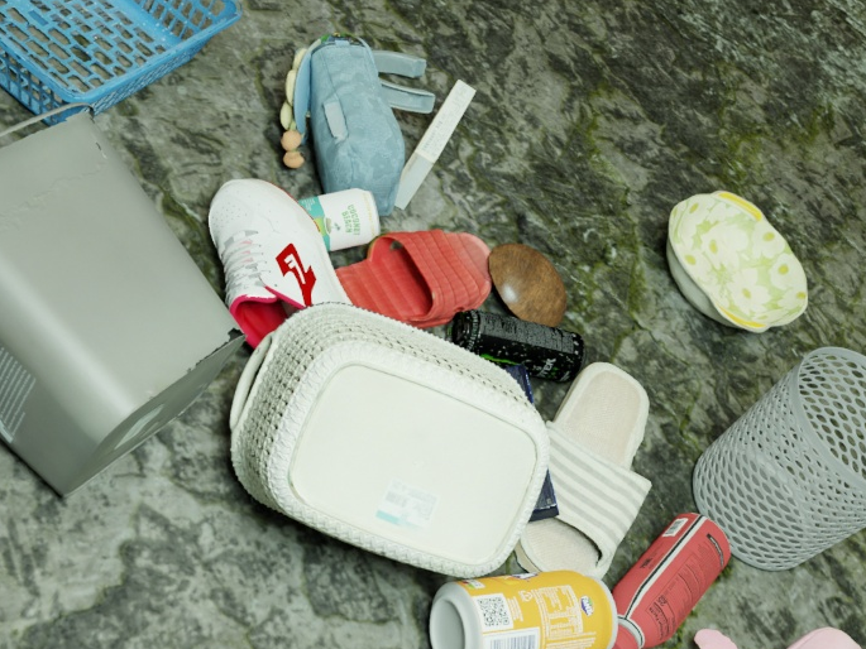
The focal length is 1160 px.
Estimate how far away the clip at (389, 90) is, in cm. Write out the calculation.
Endpoints: (293, 98), (434, 94)
Real span ~ 16.3 cm
Span in pixels = sqrt((434 - 293)**2 + (98 - 94)**2) = 141 px
Depth = focal length * real span / span in pixels = 1160 * 16.3 / 141 = 134.1 cm
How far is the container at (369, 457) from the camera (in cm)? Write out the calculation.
Endpoints: (240, 376), (539, 495)
Real span ~ 25.4 cm
Span in pixels = sqrt((539 - 240)**2 + (495 - 376)**2) = 322 px
Depth = focal length * real span / span in pixels = 1160 * 25.4 / 322 = 91.5 cm
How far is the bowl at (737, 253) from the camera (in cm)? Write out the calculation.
Endpoints: (737, 194), (737, 328)
Real span ~ 15.7 cm
Span in pixels = 328 - 194 = 134 px
Depth = focal length * real span / span in pixels = 1160 * 15.7 / 134 = 135.9 cm
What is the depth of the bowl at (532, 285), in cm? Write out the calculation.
Endpoints: (503, 243), (554, 327)
Real span ~ 10.3 cm
Span in pixels = sqrt((554 - 503)**2 + (327 - 243)**2) = 98 px
Depth = focal length * real span / span in pixels = 1160 * 10.3 / 98 = 121.9 cm
